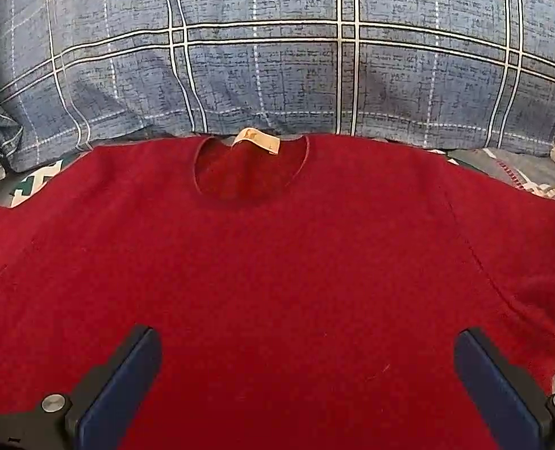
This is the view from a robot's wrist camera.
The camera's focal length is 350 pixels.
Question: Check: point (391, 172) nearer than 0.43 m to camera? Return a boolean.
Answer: True

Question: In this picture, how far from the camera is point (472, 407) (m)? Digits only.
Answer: 0.123

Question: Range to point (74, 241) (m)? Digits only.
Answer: 0.223

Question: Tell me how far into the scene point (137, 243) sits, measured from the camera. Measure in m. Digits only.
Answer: 0.218

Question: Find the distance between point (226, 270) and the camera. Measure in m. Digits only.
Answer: 0.198

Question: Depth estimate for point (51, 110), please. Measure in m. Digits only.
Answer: 0.320

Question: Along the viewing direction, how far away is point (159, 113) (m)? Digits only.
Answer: 0.318

